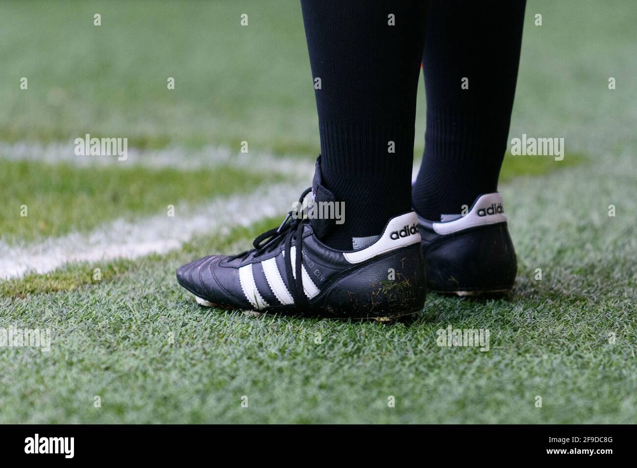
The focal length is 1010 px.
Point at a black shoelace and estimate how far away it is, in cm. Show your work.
Position in the image: (285, 237)
Opposite edges: (294, 304), (303, 192)
Size in pixels = √((303 − 294)² + (304 − 192)²) = 112 px
Real size ≈ 12.9 cm
Distance = focal length × real size / size in pixels = 1010 × 12.9 / 112 = 116.3 cm
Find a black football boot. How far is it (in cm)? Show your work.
Position in the image: (320, 269)
Opposite edges: (177, 276), (422, 265)
Size in pixels = √((422 − 177)² + (276 − 265)²) = 245 px
Real size ≈ 27.2 cm
Distance = focal length × real size / size in pixels = 1010 × 27.2 / 245 = 112.1 cm
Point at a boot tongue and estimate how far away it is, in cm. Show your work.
Position in the image: (321, 205)
Opposite edges: (318, 156), (324, 237)
Size in pixels = √((324 − 318)² + (237 − 156)²) = 81 px
Real size ≈ 9.0 cm
Distance = focal length × real size / size in pixels = 1010 × 9.0 / 81 = 112.2 cm
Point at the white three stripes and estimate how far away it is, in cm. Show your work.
Position in the image: (273, 283)
Opposite edges: (239, 281), (320, 290)
Size in pixels = √((320 − 239)² + (290 − 281)²) = 81 px
Real size ≈ 9.2 cm
Distance = focal length × real size / size in pixels = 1010 × 9.2 / 81 = 114.7 cm
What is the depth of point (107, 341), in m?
1.071
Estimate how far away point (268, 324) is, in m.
1.124
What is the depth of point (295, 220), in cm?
116.1
